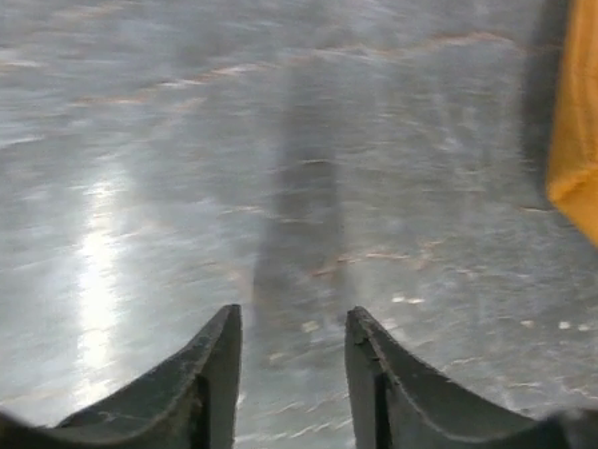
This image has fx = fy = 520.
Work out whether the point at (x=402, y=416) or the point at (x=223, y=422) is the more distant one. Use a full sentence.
Depth comparison of the point at (x=402, y=416) and the point at (x=223, y=422): the farther is the point at (x=223, y=422).
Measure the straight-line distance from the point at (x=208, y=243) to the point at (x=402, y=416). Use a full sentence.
The point at (x=208, y=243) and the point at (x=402, y=416) sit about 10.7 cm from each other.
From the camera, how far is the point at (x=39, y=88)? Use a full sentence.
The range from the camera to the point at (x=39, y=88) is 16.0 cm.
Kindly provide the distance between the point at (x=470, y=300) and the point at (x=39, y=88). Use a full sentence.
As the crow flies, the point at (x=470, y=300) to the point at (x=39, y=88) is 15.4 cm.
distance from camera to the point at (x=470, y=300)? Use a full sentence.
The camera sees the point at (x=470, y=300) at a depth of 17.8 cm.
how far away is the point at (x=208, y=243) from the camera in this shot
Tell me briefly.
The depth of the point at (x=208, y=243) is 16.9 cm.
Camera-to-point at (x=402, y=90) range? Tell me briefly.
The depth at the point at (x=402, y=90) is 16.6 cm.
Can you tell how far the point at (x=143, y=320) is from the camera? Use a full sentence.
Measured from the camera, the point at (x=143, y=320) is 17.1 cm away.
